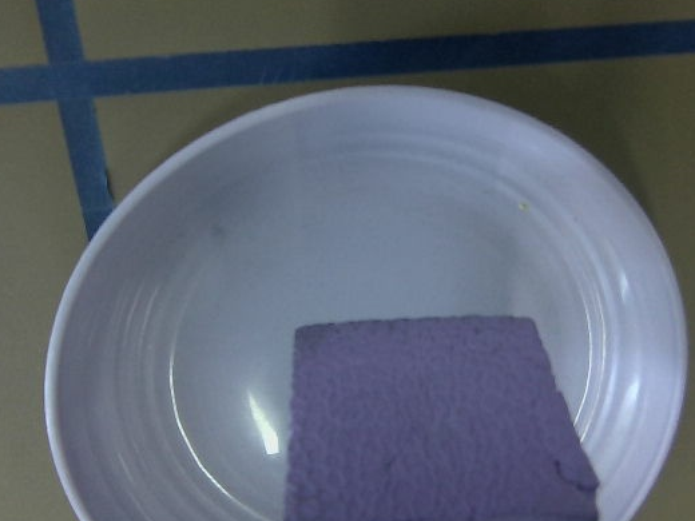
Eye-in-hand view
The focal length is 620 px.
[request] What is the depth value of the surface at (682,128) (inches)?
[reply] 7.9 in
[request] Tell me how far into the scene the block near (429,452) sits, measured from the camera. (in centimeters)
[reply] 11.6 cm
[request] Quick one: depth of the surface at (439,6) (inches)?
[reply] 7.2 in
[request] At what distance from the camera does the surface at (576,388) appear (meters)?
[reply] 0.218 m
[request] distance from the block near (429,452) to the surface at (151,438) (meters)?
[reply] 0.123 m
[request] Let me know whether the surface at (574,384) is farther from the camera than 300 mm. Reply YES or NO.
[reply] NO
